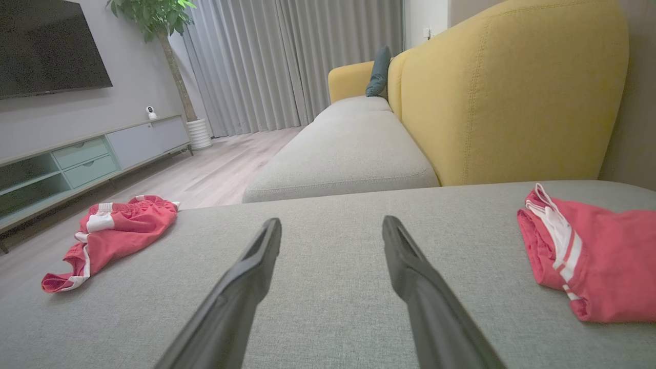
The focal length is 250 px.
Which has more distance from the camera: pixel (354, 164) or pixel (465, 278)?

Pixel (354, 164).

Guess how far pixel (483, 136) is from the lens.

51.4 centimeters.

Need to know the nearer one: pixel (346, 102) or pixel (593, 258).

Pixel (593, 258).

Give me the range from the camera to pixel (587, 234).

25.2 centimeters.

